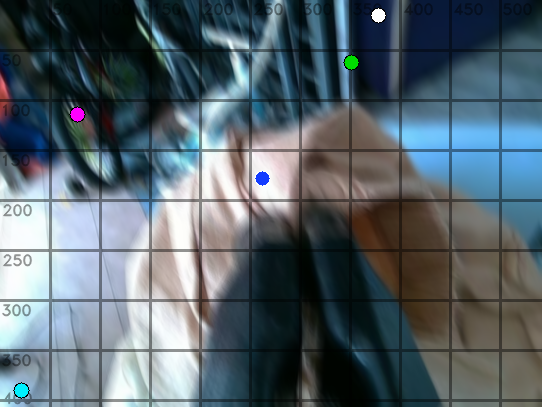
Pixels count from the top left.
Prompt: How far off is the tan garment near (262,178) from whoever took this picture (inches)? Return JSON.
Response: {"value_in": 4.1}

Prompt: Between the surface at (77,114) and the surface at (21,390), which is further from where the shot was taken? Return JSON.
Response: {"value": "surface at (77,114)"}

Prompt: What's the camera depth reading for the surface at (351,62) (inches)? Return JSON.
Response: {"value_in": 40.9}

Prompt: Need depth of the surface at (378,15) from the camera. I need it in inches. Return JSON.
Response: {"value_in": 40.0}

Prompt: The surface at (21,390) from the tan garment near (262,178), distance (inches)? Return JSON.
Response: {"value_in": 44.2}

